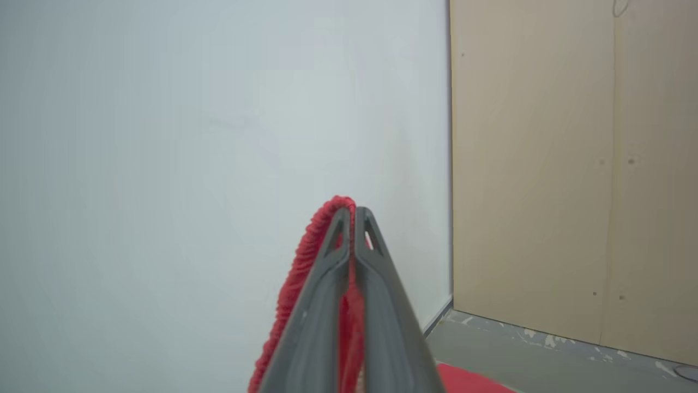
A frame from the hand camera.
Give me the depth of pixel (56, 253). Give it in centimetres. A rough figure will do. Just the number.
23
